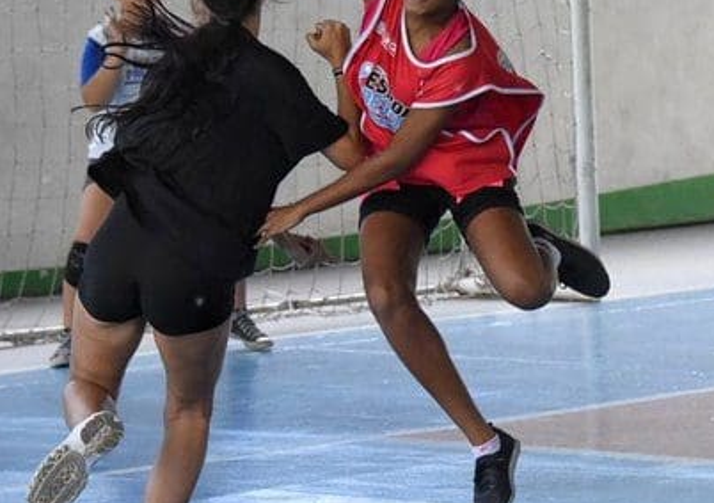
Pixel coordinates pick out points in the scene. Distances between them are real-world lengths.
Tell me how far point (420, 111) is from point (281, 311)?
6.19 meters

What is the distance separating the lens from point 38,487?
6.86 meters

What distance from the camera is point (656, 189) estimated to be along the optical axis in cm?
1771

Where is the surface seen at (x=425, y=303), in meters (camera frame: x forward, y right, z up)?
(14.59, 0.38, -0.28)

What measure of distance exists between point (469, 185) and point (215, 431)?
255 centimetres

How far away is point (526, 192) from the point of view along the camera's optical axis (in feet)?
55.4

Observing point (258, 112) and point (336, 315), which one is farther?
point (336, 315)

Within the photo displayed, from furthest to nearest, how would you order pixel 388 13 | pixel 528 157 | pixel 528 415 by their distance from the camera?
pixel 528 157
pixel 528 415
pixel 388 13

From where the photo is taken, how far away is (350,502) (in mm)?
8765

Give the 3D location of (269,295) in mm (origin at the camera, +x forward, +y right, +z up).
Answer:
(14732, -489, -247)

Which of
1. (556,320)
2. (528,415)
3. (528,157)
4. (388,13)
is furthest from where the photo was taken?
(528,157)

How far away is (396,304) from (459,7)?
0.99 m

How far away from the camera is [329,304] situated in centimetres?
1400

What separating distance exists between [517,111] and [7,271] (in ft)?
23.5

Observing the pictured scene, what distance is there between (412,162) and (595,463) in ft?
6.79

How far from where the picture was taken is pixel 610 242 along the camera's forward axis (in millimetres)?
17228

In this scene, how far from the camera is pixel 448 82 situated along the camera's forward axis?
7.87 meters

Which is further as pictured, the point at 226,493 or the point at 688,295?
the point at 688,295

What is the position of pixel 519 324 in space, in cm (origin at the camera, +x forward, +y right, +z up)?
(1352, 83, -37)

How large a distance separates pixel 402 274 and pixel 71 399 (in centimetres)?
133

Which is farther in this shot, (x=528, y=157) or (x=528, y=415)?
(x=528, y=157)

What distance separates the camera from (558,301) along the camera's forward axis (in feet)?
46.8

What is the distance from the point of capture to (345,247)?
16270mm
